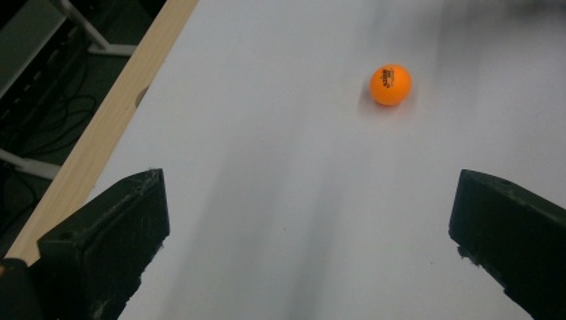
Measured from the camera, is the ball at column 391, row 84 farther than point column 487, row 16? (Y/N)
N.
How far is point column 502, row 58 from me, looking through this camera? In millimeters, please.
~304 mm.
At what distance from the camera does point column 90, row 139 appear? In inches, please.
~16.6 in.
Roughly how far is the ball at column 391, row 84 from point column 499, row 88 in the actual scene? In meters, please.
~0.114 m.
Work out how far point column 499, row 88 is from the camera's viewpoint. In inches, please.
~11.4 in.
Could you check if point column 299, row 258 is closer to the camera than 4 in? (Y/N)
N.
